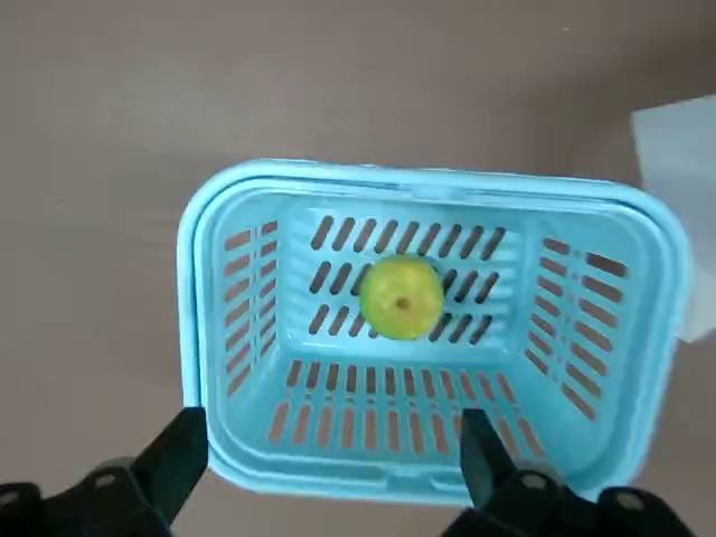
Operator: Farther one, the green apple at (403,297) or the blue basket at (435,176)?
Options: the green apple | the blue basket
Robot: the green apple
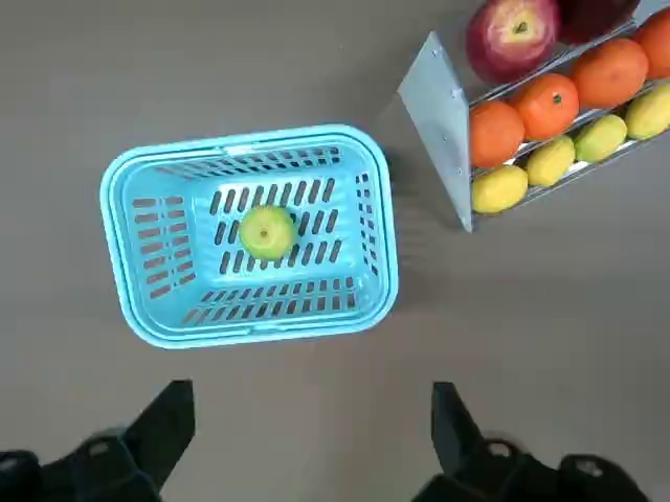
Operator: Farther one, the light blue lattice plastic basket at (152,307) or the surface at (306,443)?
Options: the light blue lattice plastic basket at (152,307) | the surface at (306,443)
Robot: the surface at (306,443)
